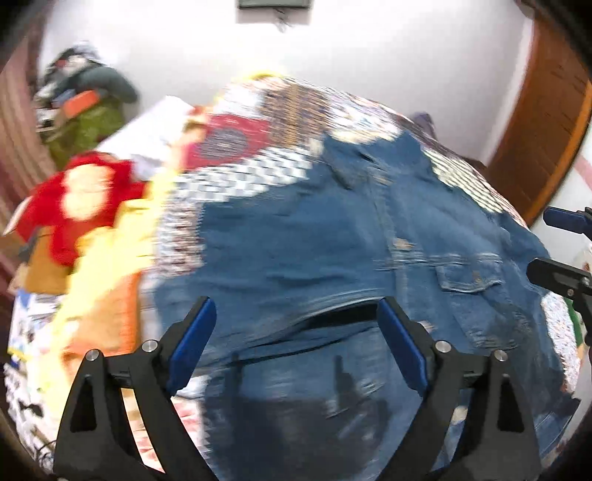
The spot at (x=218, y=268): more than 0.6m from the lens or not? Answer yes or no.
No.

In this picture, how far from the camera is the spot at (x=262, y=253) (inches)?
10.7in.

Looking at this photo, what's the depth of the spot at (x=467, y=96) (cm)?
117.0cm.

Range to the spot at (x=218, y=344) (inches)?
8.3in.

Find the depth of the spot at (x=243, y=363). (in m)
0.204m.

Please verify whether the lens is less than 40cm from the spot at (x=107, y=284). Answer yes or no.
Yes.

